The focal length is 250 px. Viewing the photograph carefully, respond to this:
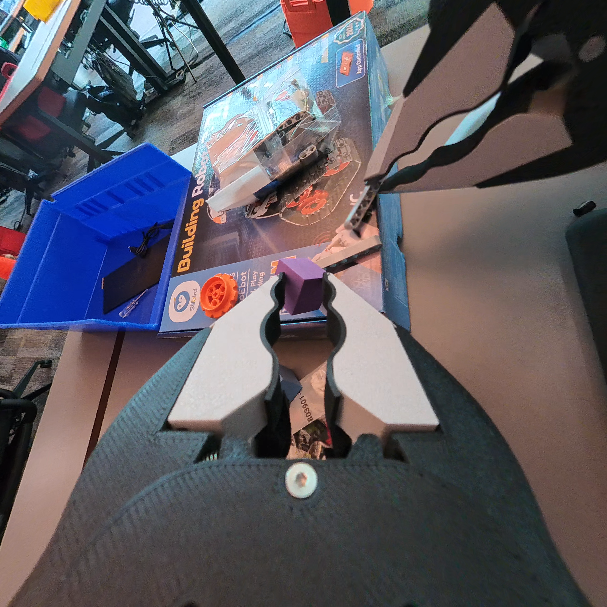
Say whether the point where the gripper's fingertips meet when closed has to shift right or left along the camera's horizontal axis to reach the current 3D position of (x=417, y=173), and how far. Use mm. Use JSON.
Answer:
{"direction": "right", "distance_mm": 69}

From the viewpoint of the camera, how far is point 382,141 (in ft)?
0.486

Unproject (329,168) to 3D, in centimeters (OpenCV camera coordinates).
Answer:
(2.2, -11.3, 21.4)

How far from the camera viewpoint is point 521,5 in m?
0.084

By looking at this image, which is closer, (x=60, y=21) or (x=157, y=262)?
(x=157, y=262)

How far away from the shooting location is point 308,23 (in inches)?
51.75

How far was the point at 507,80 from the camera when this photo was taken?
10.1 cm

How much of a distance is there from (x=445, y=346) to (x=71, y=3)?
2574 millimetres

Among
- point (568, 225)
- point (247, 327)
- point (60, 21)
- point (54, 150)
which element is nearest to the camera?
point (247, 327)

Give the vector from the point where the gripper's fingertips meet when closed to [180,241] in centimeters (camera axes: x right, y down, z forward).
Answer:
(-13.8, -5.4, 13.4)

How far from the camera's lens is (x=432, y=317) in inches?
7.94

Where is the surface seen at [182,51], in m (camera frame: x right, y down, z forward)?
(-1.168, -2.432, 2.454)

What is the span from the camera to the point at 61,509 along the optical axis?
33.2 centimetres

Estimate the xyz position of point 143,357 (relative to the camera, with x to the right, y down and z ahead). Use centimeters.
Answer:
(-21.8, 7.4, 34.7)

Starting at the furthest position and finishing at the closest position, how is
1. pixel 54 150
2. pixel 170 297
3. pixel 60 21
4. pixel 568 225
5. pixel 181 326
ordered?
pixel 54 150 → pixel 60 21 → pixel 170 297 → pixel 181 326 → pixel 568 225

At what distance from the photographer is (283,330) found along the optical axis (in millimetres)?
199

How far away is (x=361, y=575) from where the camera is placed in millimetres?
39

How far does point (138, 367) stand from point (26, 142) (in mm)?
2771

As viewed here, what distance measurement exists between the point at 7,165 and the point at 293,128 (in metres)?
4.010

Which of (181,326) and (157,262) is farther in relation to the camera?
(157,262)

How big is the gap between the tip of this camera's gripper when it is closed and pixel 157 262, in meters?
0.328

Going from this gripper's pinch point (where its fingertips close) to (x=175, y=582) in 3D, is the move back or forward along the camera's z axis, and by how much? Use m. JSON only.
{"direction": "back", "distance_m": 0.114}

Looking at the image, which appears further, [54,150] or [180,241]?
[54,150]

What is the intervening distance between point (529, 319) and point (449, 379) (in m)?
0.151

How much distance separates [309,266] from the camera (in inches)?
6.22

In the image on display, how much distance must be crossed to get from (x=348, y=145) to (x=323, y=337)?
0.531 ft

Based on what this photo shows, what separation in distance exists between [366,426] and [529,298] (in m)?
0.184
